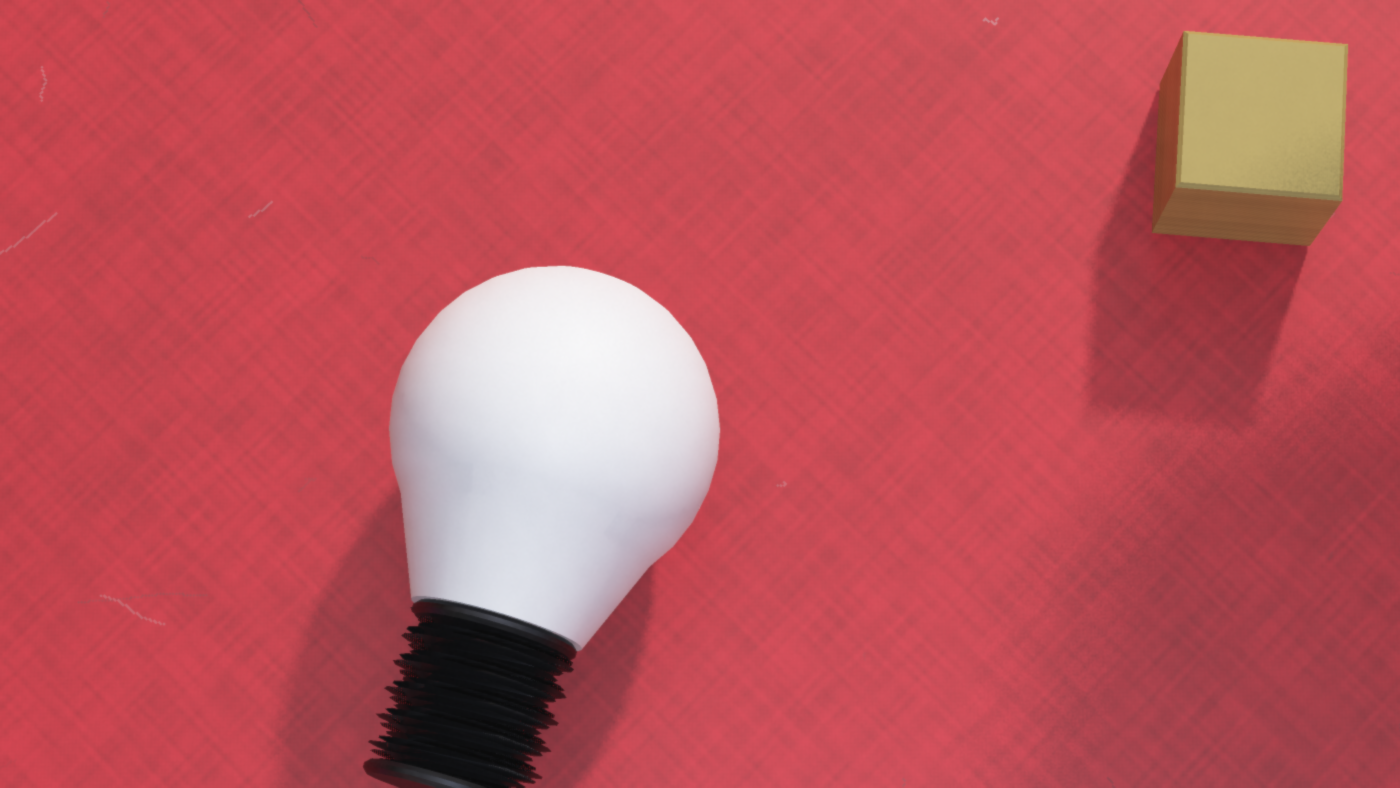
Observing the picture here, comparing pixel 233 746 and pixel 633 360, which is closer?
pixel 633 360

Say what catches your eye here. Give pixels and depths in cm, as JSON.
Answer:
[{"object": "bulb", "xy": [531, 505], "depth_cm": 40.3}]

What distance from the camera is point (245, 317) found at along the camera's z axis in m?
0.455

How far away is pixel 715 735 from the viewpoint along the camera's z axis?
43.9 cm

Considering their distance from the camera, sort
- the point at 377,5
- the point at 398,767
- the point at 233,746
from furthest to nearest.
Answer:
the point at 377,5
the point at 233,746
the point at 398,767

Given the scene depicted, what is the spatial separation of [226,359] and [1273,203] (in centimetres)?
16.5

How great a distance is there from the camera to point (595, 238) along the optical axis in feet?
1.502

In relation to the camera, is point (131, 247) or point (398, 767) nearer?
point (398, 767)

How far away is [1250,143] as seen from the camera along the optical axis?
435 mm

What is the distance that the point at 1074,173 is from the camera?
18.12 inches

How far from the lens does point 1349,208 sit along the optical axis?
0.459 m

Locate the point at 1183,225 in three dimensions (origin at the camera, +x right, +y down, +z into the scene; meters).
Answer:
(0.076, -0.027, 0.452)

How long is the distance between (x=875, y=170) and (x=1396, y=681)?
0.375 ft

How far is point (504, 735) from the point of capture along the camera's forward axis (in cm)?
40.8

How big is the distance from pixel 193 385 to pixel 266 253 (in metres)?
0.024

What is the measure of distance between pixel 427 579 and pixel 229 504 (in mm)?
51

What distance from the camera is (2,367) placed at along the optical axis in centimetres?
45.3

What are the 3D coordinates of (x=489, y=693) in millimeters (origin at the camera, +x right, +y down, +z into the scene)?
(-30, 43, 409)
